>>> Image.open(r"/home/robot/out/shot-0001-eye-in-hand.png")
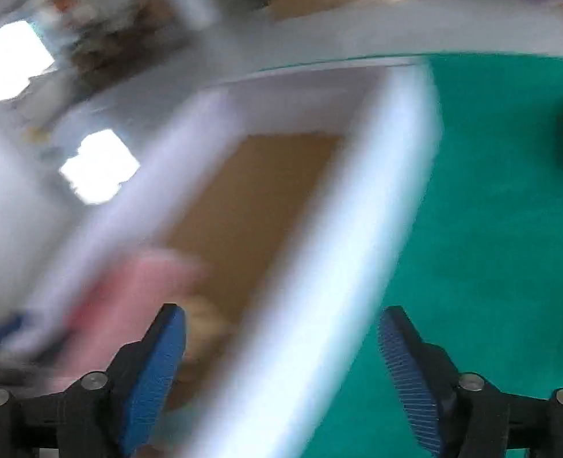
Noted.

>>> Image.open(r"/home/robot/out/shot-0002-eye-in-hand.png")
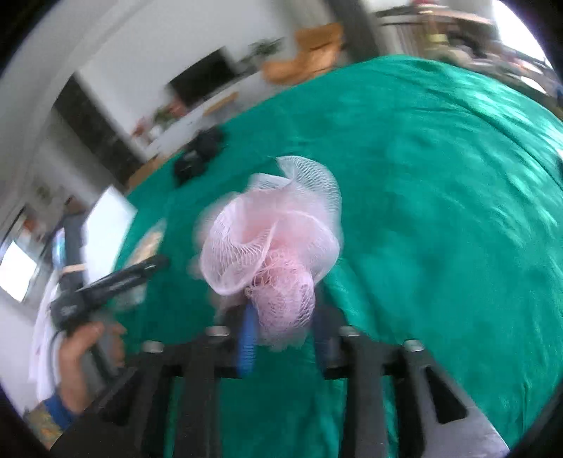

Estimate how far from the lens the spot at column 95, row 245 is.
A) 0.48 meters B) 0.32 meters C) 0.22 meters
B
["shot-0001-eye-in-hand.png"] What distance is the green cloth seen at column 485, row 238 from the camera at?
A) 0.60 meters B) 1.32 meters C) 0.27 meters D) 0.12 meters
C
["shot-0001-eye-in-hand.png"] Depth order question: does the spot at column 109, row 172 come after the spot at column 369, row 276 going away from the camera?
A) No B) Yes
B
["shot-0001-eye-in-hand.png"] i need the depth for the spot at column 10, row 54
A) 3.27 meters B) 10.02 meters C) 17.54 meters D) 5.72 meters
A
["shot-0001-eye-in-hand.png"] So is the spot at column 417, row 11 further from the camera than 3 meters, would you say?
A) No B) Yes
A
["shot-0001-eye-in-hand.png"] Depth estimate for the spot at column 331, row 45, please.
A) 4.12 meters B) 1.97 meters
B
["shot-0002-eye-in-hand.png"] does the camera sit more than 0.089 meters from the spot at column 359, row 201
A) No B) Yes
B
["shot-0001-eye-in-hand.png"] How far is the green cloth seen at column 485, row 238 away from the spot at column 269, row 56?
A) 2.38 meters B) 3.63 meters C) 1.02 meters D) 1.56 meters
A
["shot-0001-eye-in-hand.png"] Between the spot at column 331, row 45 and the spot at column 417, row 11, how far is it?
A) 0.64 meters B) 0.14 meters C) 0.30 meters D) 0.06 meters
A
